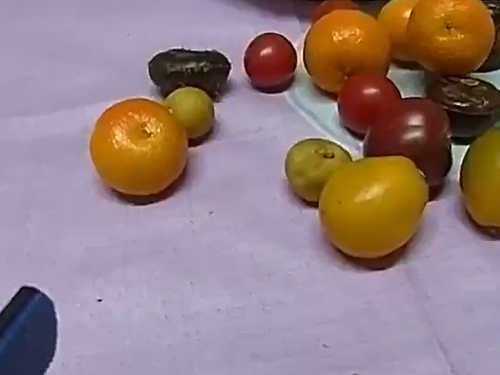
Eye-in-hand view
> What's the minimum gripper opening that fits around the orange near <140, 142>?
roughly 4.3 cm
